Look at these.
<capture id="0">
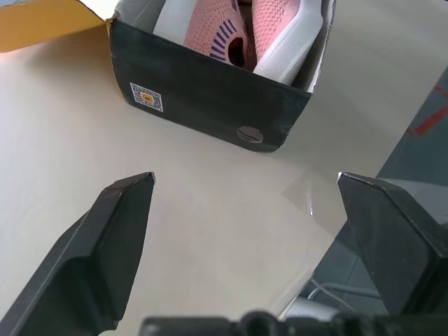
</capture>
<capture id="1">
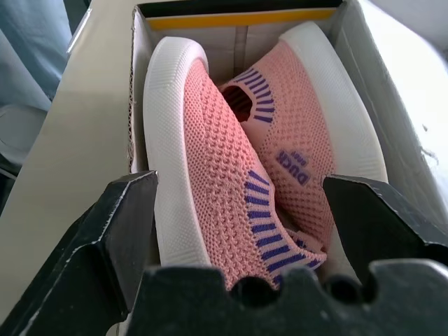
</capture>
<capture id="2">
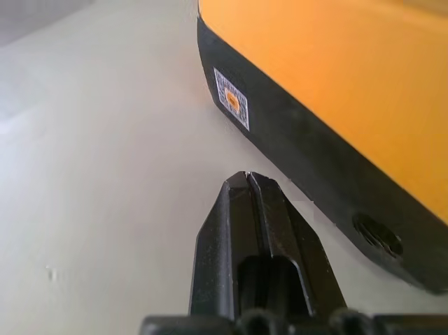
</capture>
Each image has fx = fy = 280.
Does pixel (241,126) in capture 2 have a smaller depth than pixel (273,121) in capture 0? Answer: yes
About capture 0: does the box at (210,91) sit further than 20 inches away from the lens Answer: no
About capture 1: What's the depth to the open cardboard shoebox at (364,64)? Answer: 5.7 inches
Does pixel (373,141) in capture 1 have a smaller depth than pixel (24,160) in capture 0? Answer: yes
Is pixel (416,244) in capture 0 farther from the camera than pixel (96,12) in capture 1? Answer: no
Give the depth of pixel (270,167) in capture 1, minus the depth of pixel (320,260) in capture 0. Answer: -1.2 inches
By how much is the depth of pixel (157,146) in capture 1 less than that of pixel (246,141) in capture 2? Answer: 1.1 inches
